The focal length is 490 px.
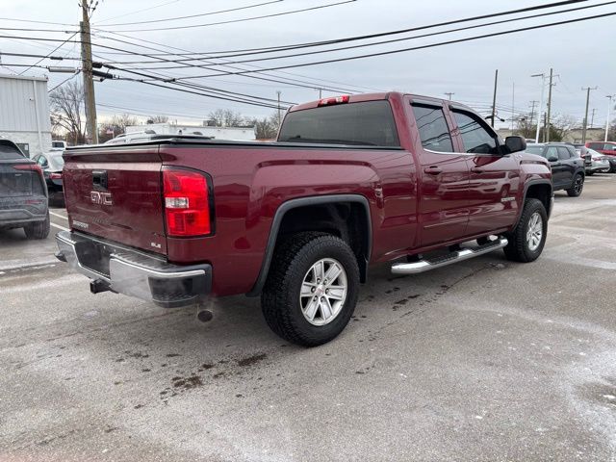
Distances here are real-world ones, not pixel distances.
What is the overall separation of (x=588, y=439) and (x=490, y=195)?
325 cm

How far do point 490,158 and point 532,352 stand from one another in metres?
2.49

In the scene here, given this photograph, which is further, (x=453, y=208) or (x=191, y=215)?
(x=453, y=208)

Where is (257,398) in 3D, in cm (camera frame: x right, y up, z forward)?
(-31, -104, 302)

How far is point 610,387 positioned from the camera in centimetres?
316

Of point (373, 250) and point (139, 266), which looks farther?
point (373, 250)

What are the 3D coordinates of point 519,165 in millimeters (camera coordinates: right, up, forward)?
(2574, 803, 5957)

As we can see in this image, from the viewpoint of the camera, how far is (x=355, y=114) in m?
4.76

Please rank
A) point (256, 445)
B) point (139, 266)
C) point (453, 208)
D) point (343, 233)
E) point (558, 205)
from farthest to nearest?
point (558, 205) → point (453, 208) → point (343, 233) → point (139, 266) → point (256, 445)

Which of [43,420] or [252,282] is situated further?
[252,282]

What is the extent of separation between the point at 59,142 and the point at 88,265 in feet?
125

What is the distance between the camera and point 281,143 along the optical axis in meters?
3.38

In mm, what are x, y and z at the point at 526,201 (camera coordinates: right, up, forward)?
(2828, 381, 6344)

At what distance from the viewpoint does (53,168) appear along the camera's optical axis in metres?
12.4

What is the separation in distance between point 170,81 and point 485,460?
22755mm

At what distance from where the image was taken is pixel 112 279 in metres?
3.35

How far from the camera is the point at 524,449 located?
2.51 m

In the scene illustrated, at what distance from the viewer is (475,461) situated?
94.8 inches

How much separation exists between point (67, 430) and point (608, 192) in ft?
63.6

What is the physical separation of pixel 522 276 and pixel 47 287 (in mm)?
5458

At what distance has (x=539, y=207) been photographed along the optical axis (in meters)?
6.42

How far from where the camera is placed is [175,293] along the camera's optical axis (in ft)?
9.68

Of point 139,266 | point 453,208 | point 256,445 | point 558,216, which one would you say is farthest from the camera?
point 558,216
